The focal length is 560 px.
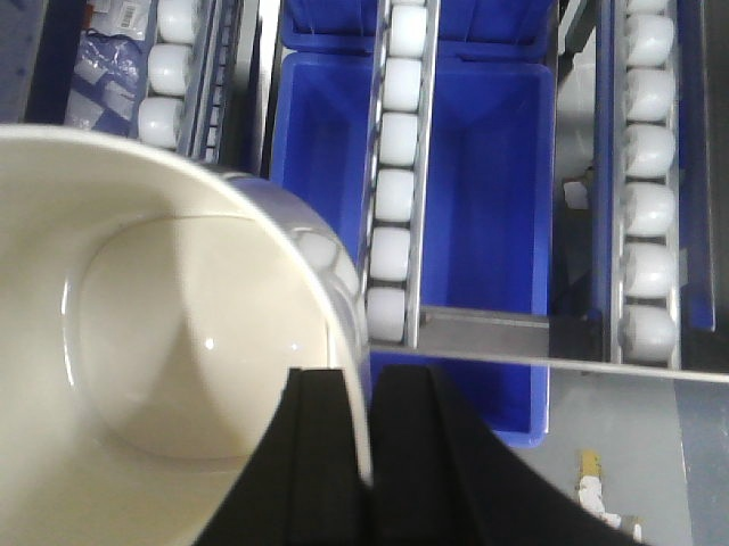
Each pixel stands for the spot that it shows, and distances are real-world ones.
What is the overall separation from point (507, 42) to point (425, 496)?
739 millimetres

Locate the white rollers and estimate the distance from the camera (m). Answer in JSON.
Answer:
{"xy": [394, 148], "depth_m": 0.335}

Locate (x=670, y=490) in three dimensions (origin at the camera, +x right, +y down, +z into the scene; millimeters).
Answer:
(523, 405, 974)

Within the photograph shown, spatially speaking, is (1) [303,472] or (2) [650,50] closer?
(1) [303,472]

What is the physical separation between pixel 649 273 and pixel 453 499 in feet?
0.922

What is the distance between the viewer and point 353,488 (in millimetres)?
78

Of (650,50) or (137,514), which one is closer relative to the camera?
(137,514)

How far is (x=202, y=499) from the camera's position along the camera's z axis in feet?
0.544

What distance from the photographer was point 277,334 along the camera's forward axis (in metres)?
0.175

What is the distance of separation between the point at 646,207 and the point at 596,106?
0.088 metres

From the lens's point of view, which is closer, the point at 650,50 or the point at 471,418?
the point at 471,418

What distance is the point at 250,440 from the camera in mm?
178

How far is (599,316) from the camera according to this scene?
1.089ft

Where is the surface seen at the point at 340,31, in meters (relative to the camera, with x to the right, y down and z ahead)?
(-0.030, -0.282, 0.715)

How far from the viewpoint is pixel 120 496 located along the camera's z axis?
0.162 metres

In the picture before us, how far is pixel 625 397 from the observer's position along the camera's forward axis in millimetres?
1025

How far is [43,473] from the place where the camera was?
156mm

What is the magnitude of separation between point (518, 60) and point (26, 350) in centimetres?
70.4
